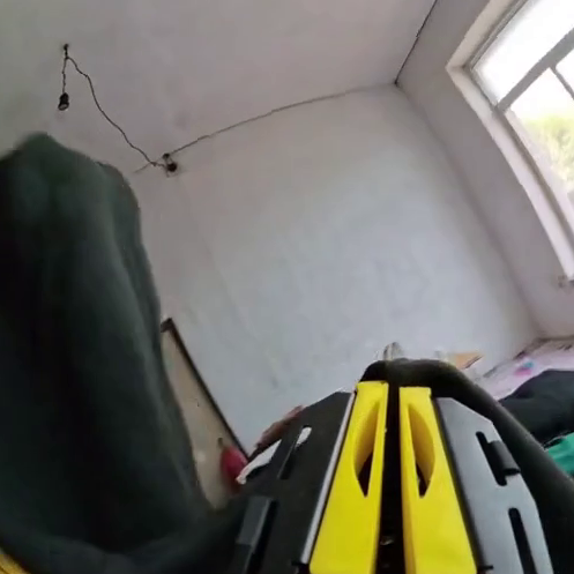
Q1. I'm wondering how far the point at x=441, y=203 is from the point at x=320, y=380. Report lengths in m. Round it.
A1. Close to 1.7 meters.

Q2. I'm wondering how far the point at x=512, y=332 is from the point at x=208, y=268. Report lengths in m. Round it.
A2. Close to 2.4 meters.

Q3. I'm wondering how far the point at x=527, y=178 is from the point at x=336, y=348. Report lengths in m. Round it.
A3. Close to 1.9 meters.

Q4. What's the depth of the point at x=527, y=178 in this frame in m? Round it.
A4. It's about 1.8 meters away.

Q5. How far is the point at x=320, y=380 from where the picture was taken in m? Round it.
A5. Roughly 2.3 meters.

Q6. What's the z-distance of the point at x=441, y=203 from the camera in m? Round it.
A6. About 2.4 meters.

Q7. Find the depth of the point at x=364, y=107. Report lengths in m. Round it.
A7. The point at x=364, y=107 sits about 2.6 meters away.

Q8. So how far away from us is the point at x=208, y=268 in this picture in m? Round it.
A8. 2.5 meters or so.

